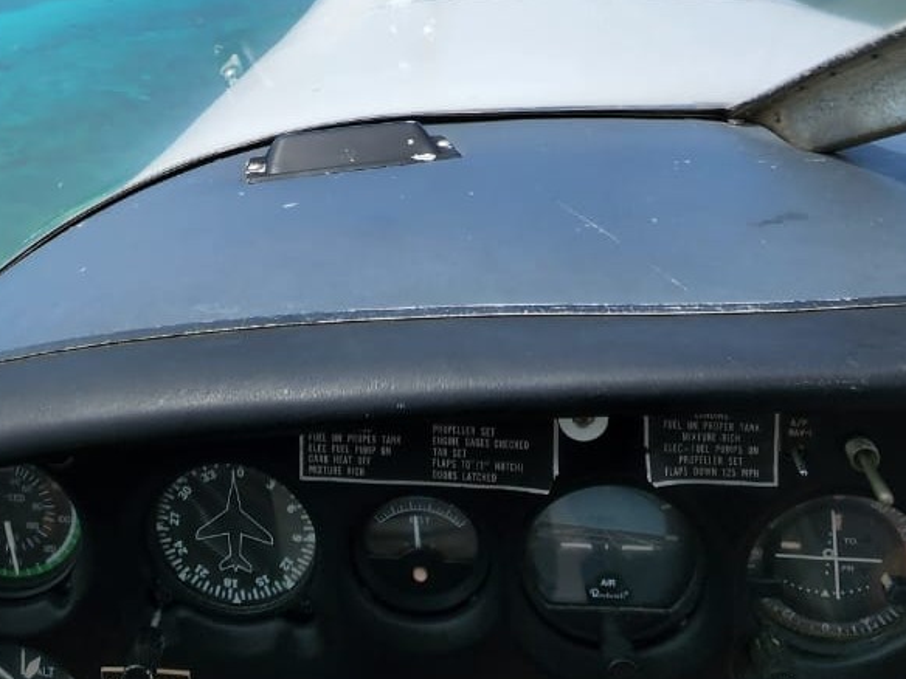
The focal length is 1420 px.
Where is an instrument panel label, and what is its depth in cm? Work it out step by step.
Location: (438, 454)
Edges: (298, 454), (556, 454)
Apparent size = 556 - 298 = 258 px
Real size ≈ 10.5 cm
Depth = focal length * real size / apparent size = 1420 * 10.5 / 258 = 57.8 cm
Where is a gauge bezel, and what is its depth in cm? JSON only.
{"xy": [858, 627], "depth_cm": 60.9}
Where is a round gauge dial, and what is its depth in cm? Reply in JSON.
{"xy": [841, 569], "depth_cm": 60.9}
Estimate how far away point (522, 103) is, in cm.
79.0
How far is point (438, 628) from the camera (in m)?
0.610
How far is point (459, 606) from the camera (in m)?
0.617
